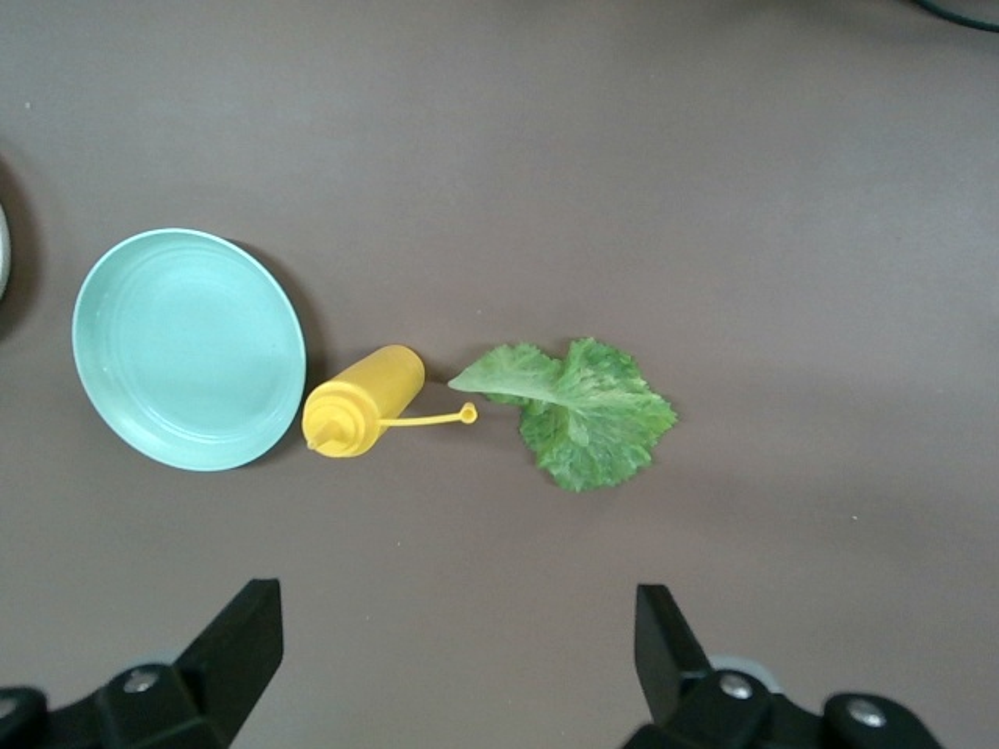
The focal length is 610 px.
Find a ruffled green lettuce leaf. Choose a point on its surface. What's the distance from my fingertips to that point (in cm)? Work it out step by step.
Where the fingertips would meet: pixel (463, 596), depth ≈ 16.4 cm
Ruffled green lettuce leaf: pixel (578, 415), depth ≈ 46.7 cm
Ahead = object depth − fingertip depth = 46.7 − 16.4 = 30.3 cm
Right of the fingertips ≈ 6.9 cm
Down from the fingertips ≈ -3.0 cm
Total distance = √(ahead² + right² + down²) = √(30.3² + 6.9² + (-3.0)²) = 31.2 cm
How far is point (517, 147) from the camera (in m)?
0.448
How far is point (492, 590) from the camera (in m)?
0.532
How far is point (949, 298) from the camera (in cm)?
44.0
